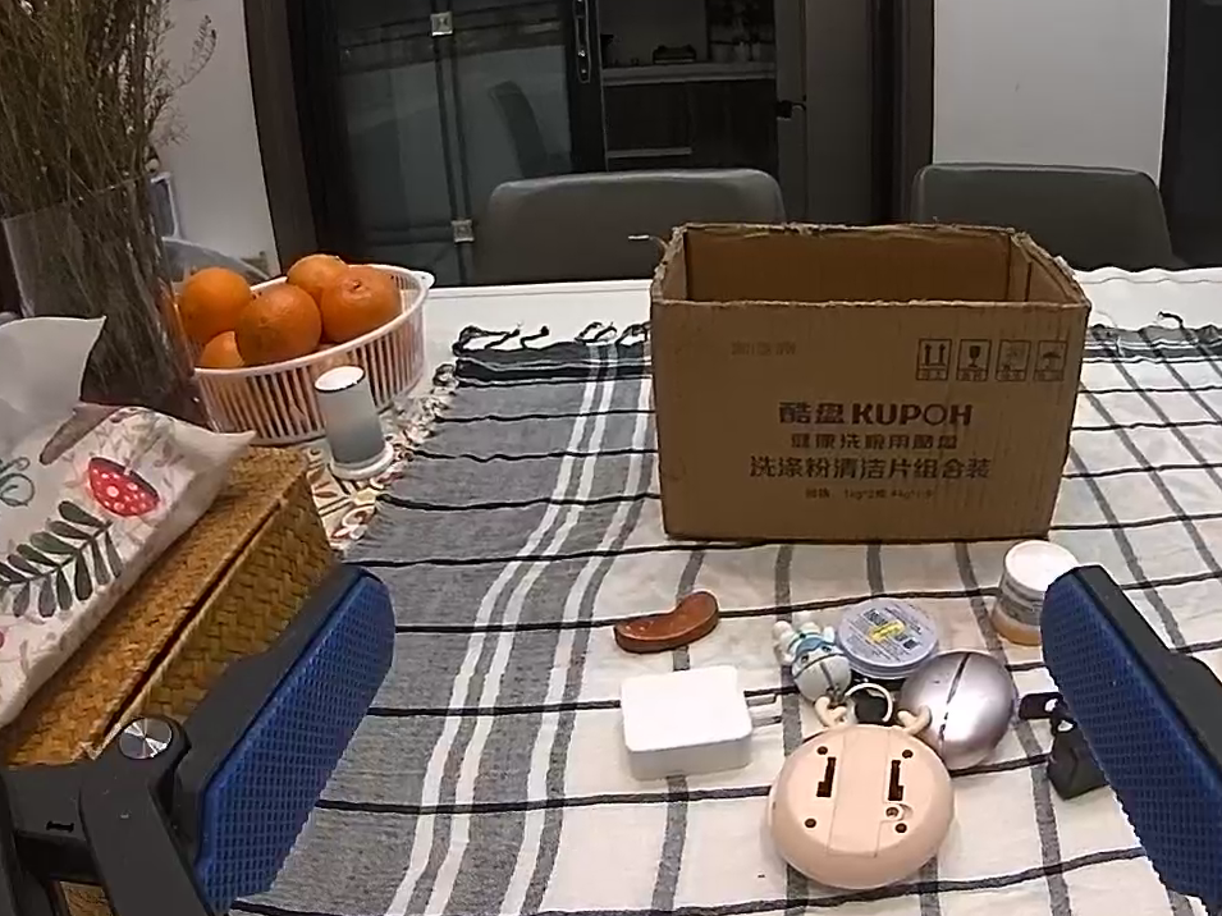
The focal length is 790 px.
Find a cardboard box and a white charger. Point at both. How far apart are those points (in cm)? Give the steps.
Cardboard box: at (886, 383), depth: about 39.2 cm
White charger: at (686, 723), depth: about 30.5 cm
Difference across the image: about 17.1 cm
Depth difference = 39.2 - 30.5 = 8.7 cm
Total distance = sqrt(difference across the image^2 + depth difference^2) = sqrt(17.1^2 + 8.7^2) = 19.2 cm
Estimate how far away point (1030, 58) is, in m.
1.550
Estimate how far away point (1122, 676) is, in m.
0.084
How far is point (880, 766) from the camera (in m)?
0.264
